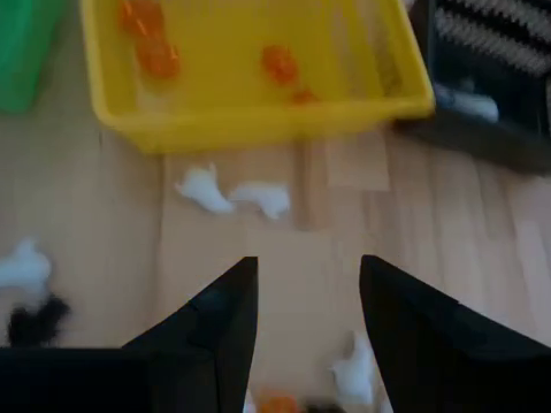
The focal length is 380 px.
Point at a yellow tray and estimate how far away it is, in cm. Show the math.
Pixel: (269, 120)
Endpoints: (89, 77), (427, 77)
Size in the image = 427 - 89 = 338 px
Real size ≈ 15.1 cm
Depth = focal length × real size / size in the image = 380 × 15.1 / 338 = 17.0 cm
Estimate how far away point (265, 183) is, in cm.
20.8
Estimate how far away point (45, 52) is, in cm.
18.9
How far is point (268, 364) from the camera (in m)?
0.185
